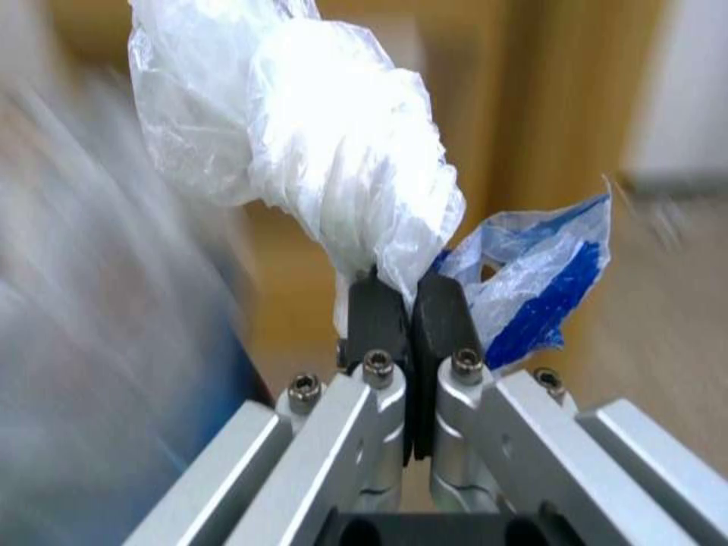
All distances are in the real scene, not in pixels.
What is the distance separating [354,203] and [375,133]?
0.062ft

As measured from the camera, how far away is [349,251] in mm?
131

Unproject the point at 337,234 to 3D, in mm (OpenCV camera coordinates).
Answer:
(-9, -10, 129)

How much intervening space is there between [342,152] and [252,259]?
571mm

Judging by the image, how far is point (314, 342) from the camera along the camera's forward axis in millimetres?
683

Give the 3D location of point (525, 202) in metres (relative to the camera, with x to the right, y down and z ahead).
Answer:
(0.267, -0.087, 0.610)

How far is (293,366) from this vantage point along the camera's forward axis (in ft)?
2.09

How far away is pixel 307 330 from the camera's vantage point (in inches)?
26.81

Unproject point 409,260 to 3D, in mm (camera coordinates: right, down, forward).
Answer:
(14, -3, 120)

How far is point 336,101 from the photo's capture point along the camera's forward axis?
0.13 meters

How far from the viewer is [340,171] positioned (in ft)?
0.40

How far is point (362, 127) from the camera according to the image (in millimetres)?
124

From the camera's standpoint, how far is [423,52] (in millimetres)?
536

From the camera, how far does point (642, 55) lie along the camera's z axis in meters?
0.38
